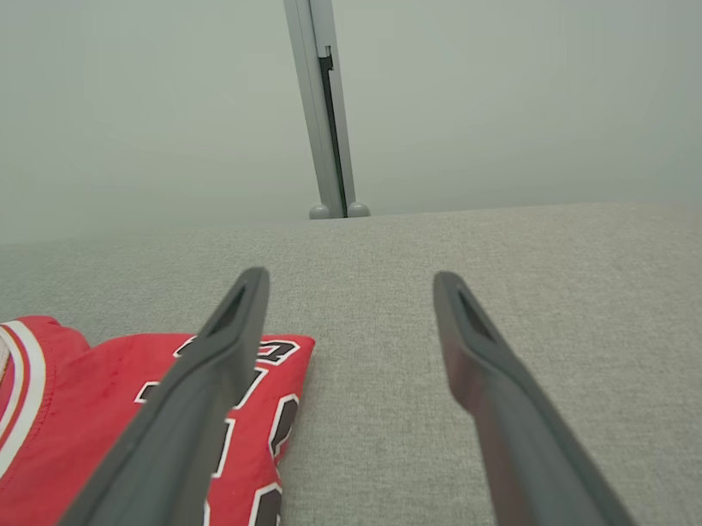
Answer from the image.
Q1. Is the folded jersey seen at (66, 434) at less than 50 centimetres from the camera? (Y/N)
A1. Y

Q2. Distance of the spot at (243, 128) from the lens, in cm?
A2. That's 69.9 centimetres.

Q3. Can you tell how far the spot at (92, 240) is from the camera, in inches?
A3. 19.9 inches from the camera.

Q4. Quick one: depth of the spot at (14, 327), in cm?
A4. Roughly 27.3 centimetres.

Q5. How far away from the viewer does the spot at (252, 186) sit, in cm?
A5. 75.7 centimetres or so.

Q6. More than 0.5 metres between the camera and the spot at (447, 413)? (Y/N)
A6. N

